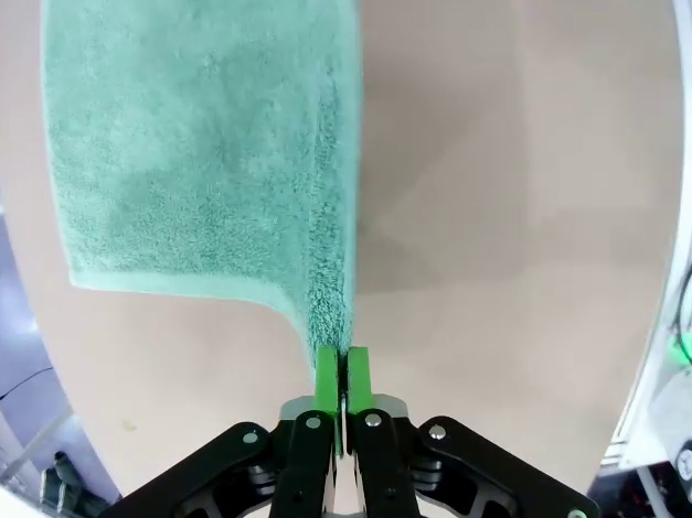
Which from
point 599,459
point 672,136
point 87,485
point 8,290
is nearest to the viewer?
point 672,136

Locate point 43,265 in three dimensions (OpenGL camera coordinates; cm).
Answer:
(-30.1, -0.5, -32.0)

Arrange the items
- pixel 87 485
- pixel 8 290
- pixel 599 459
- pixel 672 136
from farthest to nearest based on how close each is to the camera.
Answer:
pixel 87 485 → pixel 8 290 → pixel 599 459 → pixel 672 136

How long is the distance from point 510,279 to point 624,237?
86mm

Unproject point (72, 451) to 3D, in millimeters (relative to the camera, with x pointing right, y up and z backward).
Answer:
(-1791, -1252, -1966)

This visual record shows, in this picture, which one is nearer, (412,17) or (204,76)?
(412,17)

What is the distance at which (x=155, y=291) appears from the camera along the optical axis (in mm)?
300

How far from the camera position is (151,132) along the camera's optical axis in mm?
252

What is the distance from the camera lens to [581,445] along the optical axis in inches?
11.28

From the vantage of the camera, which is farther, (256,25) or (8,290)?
(8,290)

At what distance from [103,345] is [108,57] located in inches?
10.44

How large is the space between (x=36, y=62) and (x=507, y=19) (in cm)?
37.1

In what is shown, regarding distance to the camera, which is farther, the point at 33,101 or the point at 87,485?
the point at 87,485

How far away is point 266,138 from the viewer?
24.1cm

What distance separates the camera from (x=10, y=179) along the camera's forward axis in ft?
0.963

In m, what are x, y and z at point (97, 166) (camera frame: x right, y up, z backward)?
(-0.195, 0.074, -0.269)

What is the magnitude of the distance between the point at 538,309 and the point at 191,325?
0.862 feet

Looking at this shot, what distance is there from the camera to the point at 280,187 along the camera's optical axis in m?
0.252

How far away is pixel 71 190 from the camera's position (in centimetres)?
28.1

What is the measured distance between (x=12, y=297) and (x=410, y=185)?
236.4 cm

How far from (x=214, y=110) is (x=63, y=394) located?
239.2 centimetres

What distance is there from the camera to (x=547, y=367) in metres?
0.265

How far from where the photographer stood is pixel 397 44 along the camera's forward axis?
20.9 cm
